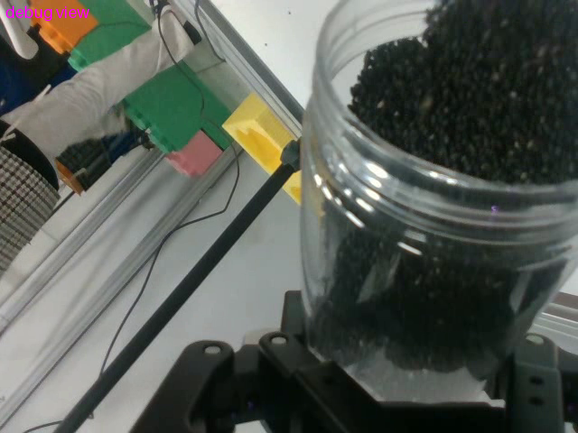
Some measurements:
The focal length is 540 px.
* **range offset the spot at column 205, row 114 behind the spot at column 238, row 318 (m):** 0.8
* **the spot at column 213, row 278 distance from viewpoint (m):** 1.7
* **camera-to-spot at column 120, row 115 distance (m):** 2.2
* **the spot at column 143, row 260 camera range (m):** 2.2
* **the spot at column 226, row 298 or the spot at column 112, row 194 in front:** spot at column 226, row 298
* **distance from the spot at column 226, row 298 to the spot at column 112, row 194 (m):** 1.8
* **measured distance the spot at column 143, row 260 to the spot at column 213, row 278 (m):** 0.6
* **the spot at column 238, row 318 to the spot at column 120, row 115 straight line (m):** 1.1
